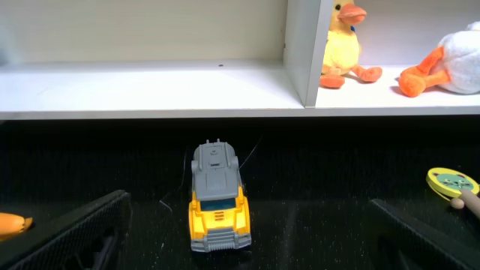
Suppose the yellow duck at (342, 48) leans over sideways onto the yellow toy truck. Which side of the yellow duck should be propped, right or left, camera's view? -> left
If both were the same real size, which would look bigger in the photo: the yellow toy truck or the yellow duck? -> the yellow toy truck
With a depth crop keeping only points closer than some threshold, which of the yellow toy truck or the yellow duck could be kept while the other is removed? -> the yellow toy truck
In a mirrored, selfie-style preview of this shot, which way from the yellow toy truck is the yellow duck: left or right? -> left
